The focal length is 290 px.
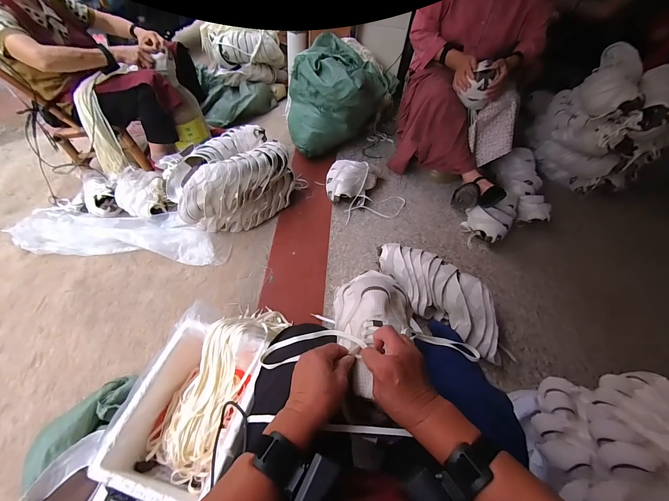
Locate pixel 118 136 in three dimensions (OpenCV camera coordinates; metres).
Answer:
(-0.929, -0.489, 1.257)

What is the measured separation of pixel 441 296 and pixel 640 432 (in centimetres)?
47.9

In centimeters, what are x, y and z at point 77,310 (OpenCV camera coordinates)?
(-86.5, 20.4, 98.2)

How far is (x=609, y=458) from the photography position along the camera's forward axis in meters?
0.573

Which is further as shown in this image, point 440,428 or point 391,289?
point 391,289

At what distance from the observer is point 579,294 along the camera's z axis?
3.550 ft

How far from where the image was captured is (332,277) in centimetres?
103.5

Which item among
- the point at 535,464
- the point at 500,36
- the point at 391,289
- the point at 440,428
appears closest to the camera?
the point at 440,428

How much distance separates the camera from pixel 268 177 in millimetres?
1084

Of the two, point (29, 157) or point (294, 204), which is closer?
point (294, 204)

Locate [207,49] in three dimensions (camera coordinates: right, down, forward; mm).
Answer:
(-729, -1149, 1671)

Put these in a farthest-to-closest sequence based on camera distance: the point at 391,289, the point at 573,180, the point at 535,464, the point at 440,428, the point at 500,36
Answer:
the point at 573,180 → the point at 500,36 → the point at 535,464 → the point at 391,289 → the point at 440,428

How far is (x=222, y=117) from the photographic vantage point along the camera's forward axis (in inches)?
66.21

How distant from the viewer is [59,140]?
48.45 inches

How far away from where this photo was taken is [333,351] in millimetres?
397

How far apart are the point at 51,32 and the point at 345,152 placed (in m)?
1.188

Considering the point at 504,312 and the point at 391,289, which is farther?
the point at 504,312

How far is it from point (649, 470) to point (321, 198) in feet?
3.738

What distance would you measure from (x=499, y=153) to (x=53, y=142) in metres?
1.847

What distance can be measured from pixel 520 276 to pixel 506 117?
2.023 feet

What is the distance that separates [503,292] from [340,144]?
1.018 meters

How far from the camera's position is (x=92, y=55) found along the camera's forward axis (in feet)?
3.343

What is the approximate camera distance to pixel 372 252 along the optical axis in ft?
3.675
